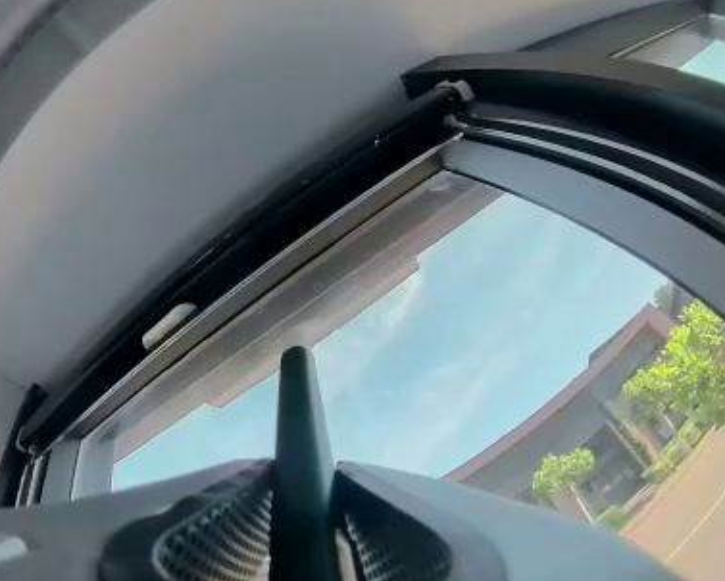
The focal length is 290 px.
please estimate depth for point (360, 79)
A. 8.2 centimeters B. 16.9 centimeters C. 71.7 centimeters D. 34.8 centimeters
D
distance from camera to point (91, 149)?
A. 46.7 centimeters B. 23.7 centimeters C. 12.0 centimeters D. 92.1 centimeters
B
What's the distance from my viewpoint to point (149, 210)?
A. 5.3 centimeters B. 9.5 centimeters C. 30.4 centimeters D. 17.0 centimeters
C
How far from point (256, 505) is point (62, 408)?
A. 38.4 centimeters B. 6.4 centimeters C. 21.1 centimeters D. 11.6 centimeters
A
Say whether point (256, 505) sits closer to the lens than point (62, 408) does.
A. No B. Yes
B
Depth of point (81, 226) from the viewer?
A. 38.0 centimeters B. 54.4 centimeters C. 26.6 centimeters
C
What distance separates point (97, 372) from the camera?
A. 40.2 centimeters B. 14.7 centimeters C. 24.3 centimeters D. 66.5 centimeters
C
I'd like to know the distance between point (360, 79) and point (149, 210).
A. 31.9 centimeters B. 19.8 centimeters
A
